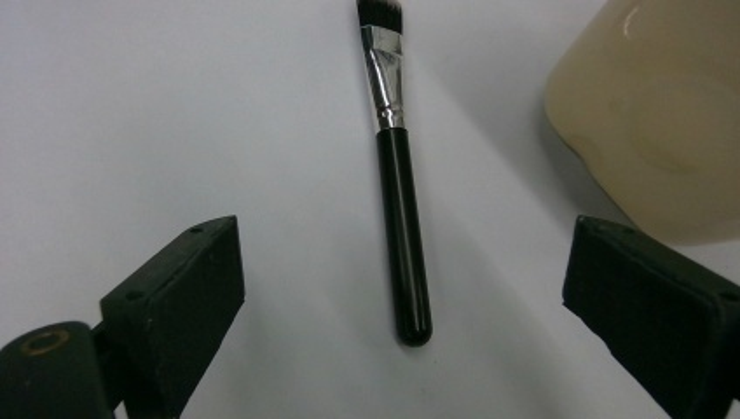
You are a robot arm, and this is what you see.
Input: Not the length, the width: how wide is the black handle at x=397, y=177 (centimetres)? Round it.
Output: 1 cm
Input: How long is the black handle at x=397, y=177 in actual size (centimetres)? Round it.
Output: 7 cm
